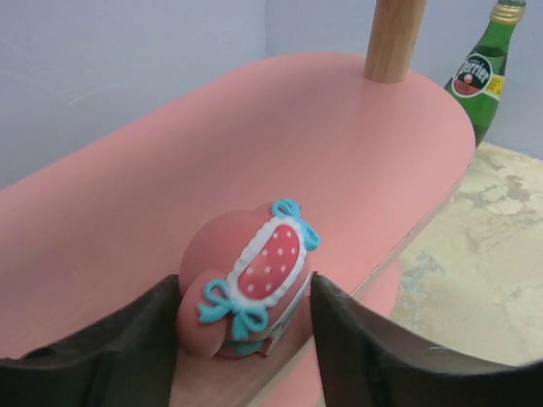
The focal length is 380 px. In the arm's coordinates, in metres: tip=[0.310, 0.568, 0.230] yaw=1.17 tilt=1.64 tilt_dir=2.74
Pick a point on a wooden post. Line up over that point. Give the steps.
Wooden post: at (396, 23)
Where the gripper would land: (245, 282)
Offset right in the picture ≈ 0.096 m
Offset up in the picture ≈ 0.169 m
Picture right, in the arm's axes = (cos(yaw), sin(yaw)) = (cos(1.17), sin(1.17)) = (0.390, 0.921)
Picture up, in the arm's axes = (-sin(yaw), cos(yaw)) = (-0.921, 0.390)
Move = offset right × picture right + offset up × picture up = 0.096 × (0.390, 0.921) + 0.169 × (-0.921, 0.390) = (-0.118, 0.154) m
New position = tip + move = (0.310, 0.568) + (-0.118, 0.154) = (0.192, 0.722) m
Distance to move = √((-0.118)² + 0.154²) = 0.194 m
Already lined up (within 0.02 m)? 0.194 ≥ 0.02, so no
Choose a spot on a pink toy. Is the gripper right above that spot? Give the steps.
Pink toy: at (244, 272)
Where the gripper would land: (245, 282)
Offset right in the picture ≈ 0.003 m
Offset up in the picture ≈ -0.022 m (as if seen from straight overhead; perspective puts the point's pixel above the landing spot)
Picture right, in the arm's axes = (cos(yaw), sin(yaw)) = (cos(1.17), sin(1.17)) = (0.390, 0.921)
Picture up, in the arm's axes = (-sin(yaw), cos(yaw)) = (-0.921, 0.390)
Move = offset right × picture right + offset up × picture up = 0.003 × (0.390, 0.921) + (-0.022) × (-0.921, 0.390) = (0.021, -0.006) m
New position = tip + move = (0.310, 0.568) + (0.021, -0.006) = (0.331, 0.562) m
Distance to move = √(0.021² + (-0.006)²) = 0.022 m
Lined up (within 0.02 m)? 0.022 ≥ 0.02, so no
